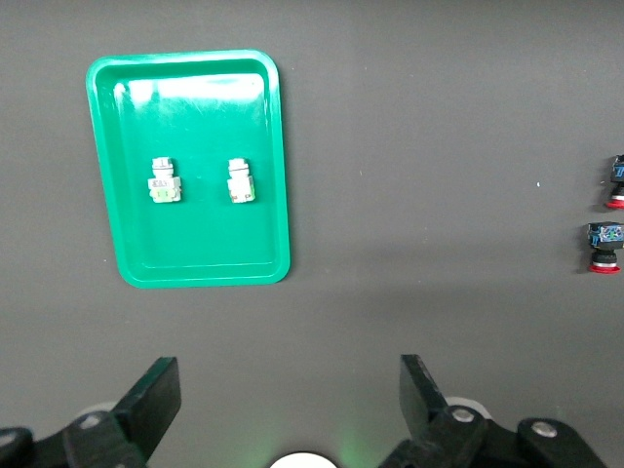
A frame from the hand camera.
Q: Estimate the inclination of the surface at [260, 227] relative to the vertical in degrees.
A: 89°.
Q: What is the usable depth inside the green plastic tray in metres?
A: 0.03 m.
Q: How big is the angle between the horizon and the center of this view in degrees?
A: 77°.
